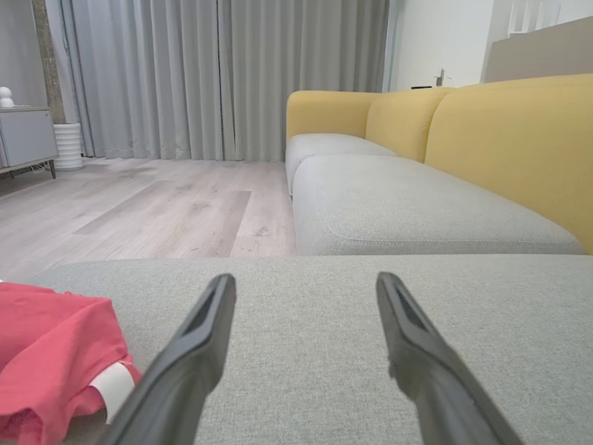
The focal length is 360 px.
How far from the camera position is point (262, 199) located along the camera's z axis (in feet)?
7.453

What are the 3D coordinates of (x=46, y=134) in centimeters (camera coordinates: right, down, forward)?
(-172.6, -60.5, 254.3)

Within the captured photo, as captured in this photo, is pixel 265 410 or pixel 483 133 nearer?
pixel 265 410

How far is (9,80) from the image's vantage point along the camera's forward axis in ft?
8.836

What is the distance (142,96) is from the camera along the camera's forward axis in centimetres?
356.9

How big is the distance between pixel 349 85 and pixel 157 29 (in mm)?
1849

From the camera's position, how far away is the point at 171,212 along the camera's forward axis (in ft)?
6.470

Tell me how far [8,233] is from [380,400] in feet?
6.269

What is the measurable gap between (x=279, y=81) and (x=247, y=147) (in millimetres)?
701

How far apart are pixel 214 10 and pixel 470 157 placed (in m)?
3.013

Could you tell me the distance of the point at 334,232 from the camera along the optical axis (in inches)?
28.88

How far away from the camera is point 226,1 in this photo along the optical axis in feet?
11.122

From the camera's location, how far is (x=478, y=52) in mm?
1882

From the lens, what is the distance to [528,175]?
0.979 meters

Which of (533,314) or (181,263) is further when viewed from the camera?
(181,263)

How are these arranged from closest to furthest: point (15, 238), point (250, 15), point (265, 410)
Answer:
point (265, 410), point (15, 238), point (250, 15)

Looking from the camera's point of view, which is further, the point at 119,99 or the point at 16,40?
the point at 119,99

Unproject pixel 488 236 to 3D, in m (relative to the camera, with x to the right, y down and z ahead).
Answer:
(0.384, 0.028, 0.710)

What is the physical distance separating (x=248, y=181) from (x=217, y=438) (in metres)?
2.631

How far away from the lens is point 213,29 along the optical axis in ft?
11.316

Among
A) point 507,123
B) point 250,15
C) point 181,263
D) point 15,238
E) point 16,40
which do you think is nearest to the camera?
point 181,263

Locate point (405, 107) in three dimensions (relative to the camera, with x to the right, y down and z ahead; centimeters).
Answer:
(59.4, -62.4, 201.0)

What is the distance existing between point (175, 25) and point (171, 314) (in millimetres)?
3740
